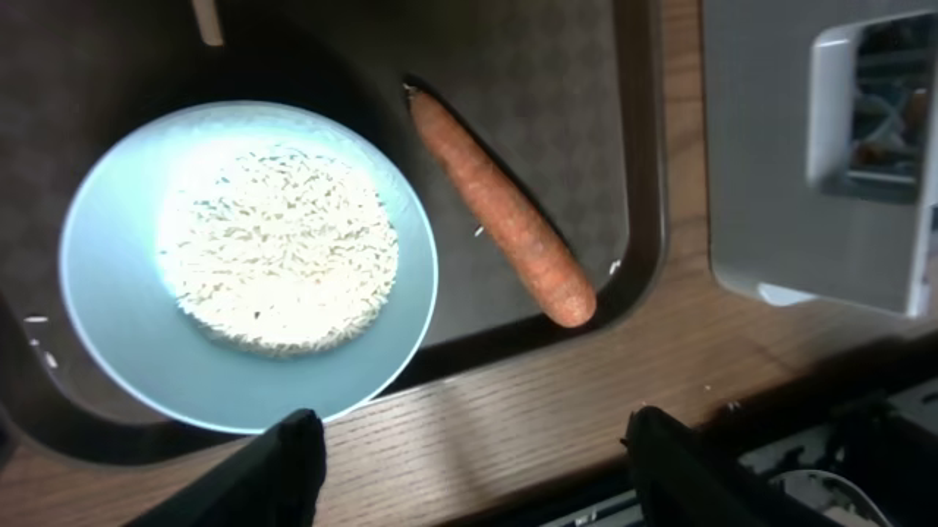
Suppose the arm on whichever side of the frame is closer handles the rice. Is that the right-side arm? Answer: no
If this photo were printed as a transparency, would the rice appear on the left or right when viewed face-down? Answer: right
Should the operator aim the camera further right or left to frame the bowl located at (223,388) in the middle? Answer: left
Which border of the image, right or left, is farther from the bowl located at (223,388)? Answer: right
